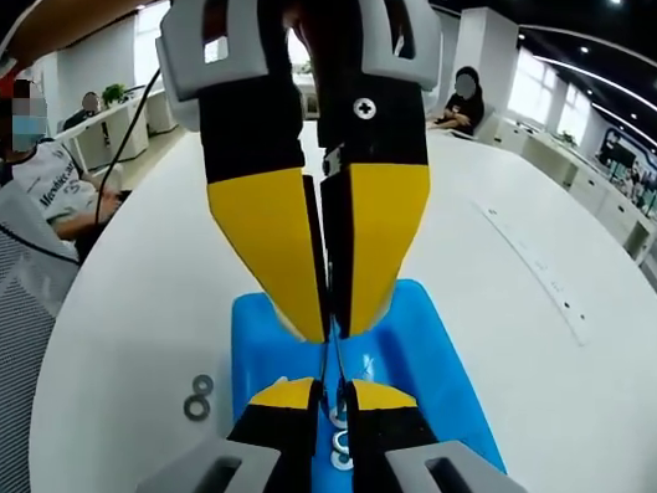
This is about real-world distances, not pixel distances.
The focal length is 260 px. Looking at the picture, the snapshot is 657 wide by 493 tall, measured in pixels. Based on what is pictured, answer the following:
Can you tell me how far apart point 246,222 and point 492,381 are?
8.46 inches

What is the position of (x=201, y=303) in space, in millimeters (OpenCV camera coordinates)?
(-109, 48, 204)

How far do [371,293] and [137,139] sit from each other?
3.742 metres

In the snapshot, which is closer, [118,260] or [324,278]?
[324,278]

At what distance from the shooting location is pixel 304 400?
0.082m

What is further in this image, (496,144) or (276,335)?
(496,144)

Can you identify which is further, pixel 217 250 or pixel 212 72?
pixel 217 250

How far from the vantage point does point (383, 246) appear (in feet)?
0.209

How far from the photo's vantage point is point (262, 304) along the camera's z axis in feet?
0.495

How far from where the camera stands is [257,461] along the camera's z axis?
4.9 cm

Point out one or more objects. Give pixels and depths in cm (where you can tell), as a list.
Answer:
- clear ruler-like strip (533, 265)
- container (434, 369): 13.8 cm
- thin dark tweezers (338, 359)

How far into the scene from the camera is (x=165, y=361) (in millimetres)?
158

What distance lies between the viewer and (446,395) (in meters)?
0.123

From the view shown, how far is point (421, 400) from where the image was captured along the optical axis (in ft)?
0.478

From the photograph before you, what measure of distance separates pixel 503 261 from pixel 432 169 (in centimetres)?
27.0

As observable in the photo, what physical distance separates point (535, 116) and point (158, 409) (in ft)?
19.779

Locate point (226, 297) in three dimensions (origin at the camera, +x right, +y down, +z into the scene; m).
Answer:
(-0.088, 0.043, 0.212)

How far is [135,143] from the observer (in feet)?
8.181
